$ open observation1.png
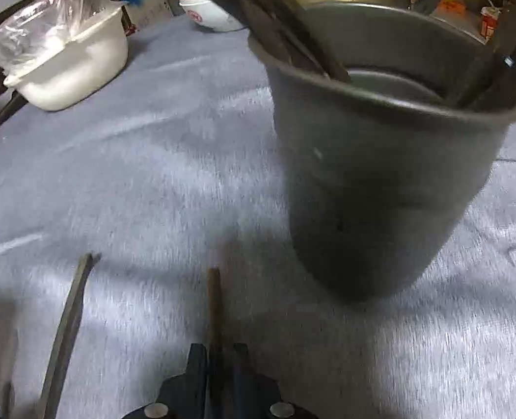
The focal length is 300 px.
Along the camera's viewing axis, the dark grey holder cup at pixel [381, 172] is 6.8 centimetres out.
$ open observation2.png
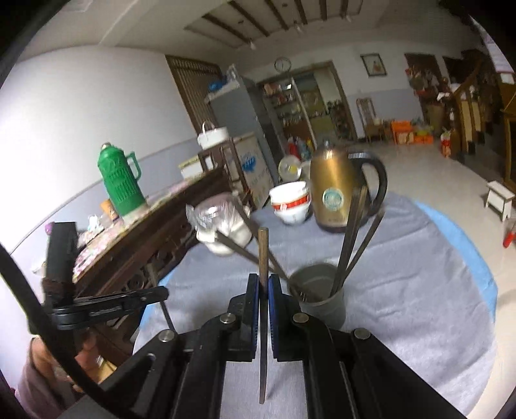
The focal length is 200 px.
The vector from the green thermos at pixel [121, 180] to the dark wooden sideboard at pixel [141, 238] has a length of 26.6 centimetres.
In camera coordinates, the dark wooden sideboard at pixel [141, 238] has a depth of 57.1 centimetres.
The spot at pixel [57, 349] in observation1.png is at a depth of 13.0 centimetres.
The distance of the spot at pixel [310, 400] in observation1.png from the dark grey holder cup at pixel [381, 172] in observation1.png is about 9.4 centimetres.
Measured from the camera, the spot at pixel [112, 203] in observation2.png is 102.1 centimetres away.
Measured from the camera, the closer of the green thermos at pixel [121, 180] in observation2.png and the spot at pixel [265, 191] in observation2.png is the green thermos at pixel [121, 180] in observation2.png.
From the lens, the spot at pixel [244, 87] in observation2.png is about 240.1 centimetres away.
